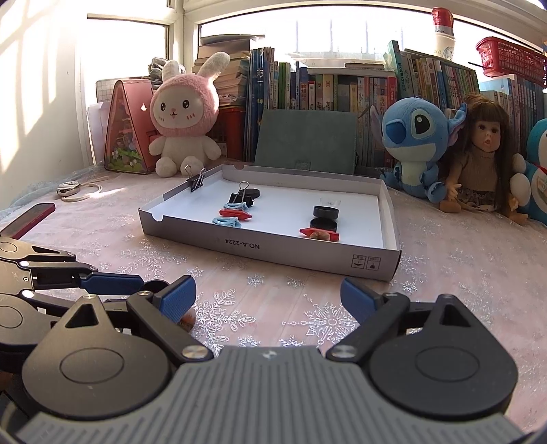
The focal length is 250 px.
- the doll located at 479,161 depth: 0.355 meters.
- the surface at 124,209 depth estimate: 0.377 meters.
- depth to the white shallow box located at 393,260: 0.211 meters.
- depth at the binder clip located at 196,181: 0.403 meters.
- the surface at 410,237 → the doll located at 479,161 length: 0.257 meters.
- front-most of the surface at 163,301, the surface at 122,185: The surface at 163,301.
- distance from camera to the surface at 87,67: 0.499 meters.
